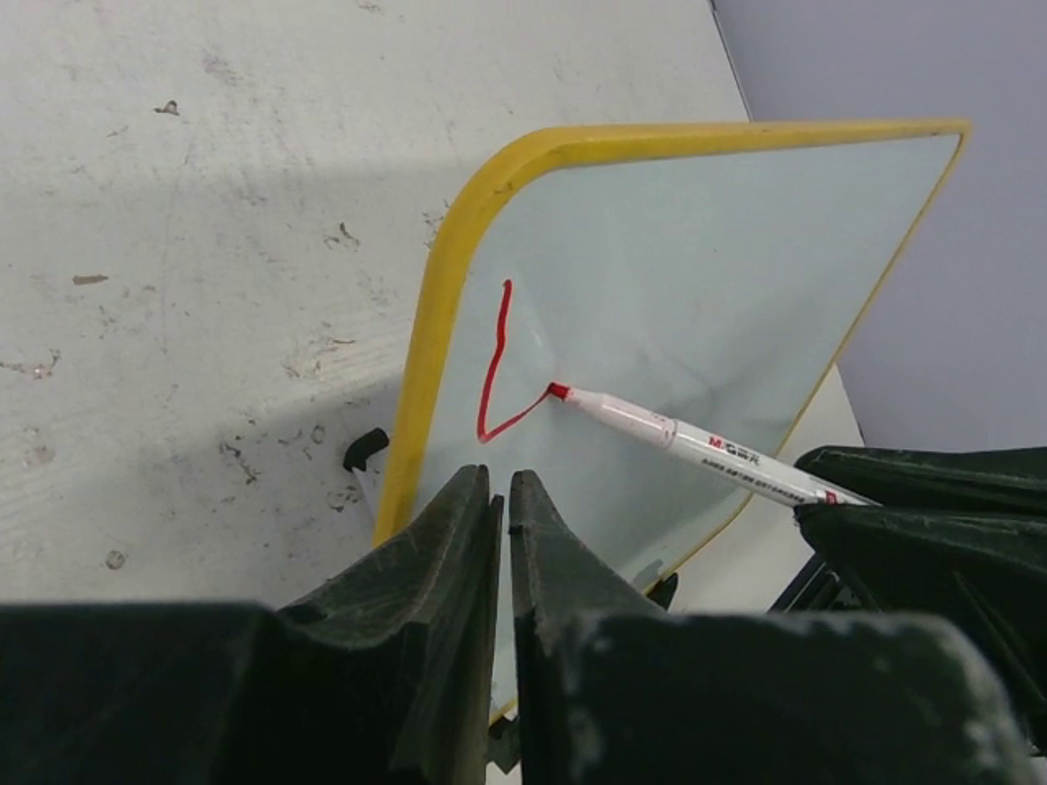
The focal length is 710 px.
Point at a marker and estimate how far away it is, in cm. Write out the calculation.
Location: (709, 450)
Edge pixels: (551, 383), (828, 503)
Size in the image = √((828 − 551)² + (503 − 383)²) = 302 px
True size ≈ 8.0 cm
Distance from the camera = focal length × true size ÷ size in the image = 710 × 8.0 ÷ 302 = 18.8 cm
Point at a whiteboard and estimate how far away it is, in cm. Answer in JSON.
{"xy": [694, 265], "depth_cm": 20.3}
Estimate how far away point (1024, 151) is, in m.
0.705
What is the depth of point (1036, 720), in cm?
19.2
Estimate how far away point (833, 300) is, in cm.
33.3
